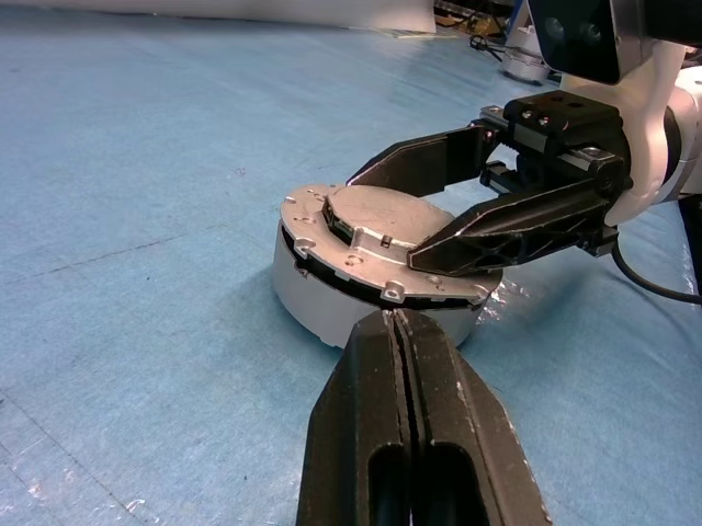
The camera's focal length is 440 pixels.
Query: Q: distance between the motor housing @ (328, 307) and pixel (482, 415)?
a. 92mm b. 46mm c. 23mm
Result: a.
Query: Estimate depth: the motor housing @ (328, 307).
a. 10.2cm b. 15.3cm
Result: b.
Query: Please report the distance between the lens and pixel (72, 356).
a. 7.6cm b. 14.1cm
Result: b.
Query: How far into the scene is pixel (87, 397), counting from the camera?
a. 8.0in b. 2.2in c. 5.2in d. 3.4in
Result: c.
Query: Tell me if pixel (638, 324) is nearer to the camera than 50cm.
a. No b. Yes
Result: b.
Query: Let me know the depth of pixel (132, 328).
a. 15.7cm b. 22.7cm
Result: a.
